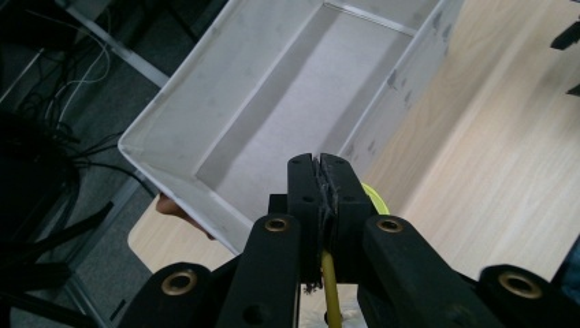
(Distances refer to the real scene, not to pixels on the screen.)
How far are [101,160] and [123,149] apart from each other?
4.414ft

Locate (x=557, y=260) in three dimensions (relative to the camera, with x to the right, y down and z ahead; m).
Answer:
(0.363, 0.131, 0.400)

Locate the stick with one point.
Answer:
(328, 283)

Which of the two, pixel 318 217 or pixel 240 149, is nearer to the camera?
pixel 318 217

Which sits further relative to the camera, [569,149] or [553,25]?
[553,25]

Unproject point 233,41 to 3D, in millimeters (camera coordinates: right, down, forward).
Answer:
(-94, -204, 492)

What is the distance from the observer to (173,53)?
5.335ft

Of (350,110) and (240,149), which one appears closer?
(350,110)

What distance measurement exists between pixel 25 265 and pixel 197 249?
1.162 m

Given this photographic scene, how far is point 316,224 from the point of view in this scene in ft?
0.285

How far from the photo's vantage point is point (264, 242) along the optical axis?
68 mm

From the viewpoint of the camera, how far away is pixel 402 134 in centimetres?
50.3

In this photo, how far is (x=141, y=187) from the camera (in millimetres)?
1401

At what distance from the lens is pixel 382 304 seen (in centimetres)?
6.7

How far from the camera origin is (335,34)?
58.6 centimetres

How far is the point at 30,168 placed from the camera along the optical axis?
4.356 feet

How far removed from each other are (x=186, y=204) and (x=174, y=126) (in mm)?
179

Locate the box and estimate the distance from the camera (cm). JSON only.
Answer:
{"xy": [226, 75], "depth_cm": 52.0}

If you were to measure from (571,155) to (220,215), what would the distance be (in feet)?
1.709
